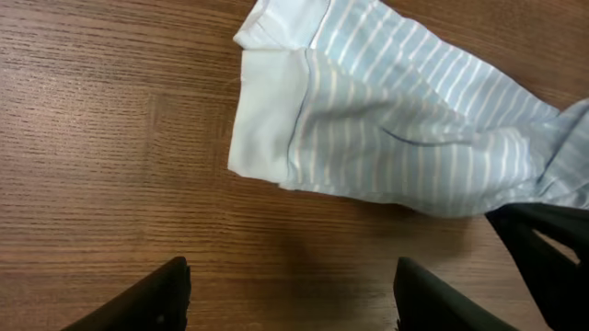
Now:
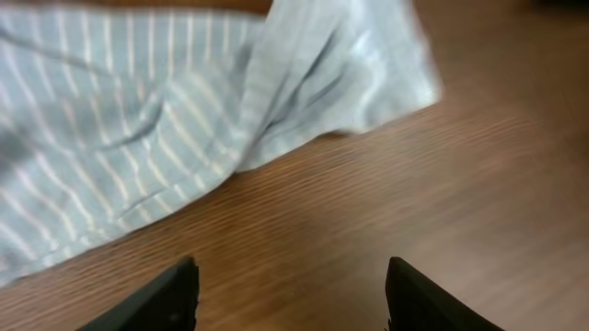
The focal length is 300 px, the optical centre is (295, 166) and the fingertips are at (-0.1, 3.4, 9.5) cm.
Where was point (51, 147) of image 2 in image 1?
[375, 121]
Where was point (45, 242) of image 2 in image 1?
[323, 176]
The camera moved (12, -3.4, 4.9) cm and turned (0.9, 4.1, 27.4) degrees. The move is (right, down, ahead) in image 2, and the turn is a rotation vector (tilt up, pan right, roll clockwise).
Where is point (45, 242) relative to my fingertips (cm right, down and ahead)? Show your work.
Match in image 1: (323, 176)
Lens distortion: small
Corrected for the turn = (323, 176) rotated by (-0.9, -4.1, -27.4) degrees = (305, 172)
Shift in x = 305 - 45 = 260 px
Pixels from centre = 305 - 295 = 10 px
Depth = (focal length * move right - pixels from centre * move ahead) / shift = (300 * 12 - 10 * 4.9) / 260 = (3600 - 49) / 260 = 3551 / 260 = 13.7 cm
Right of the camera ≈ -11.6 cm
Down from the camera ≈ 3.5 cm
From the fingertips = (right, down, depth) - fingertips = (-11.6, 3.5, 13.7) - (-0.1, 3.4, 9.5) = (-11.5, 0.1, 4.2) cm
If I closed now, would that point be between the fingertips? no
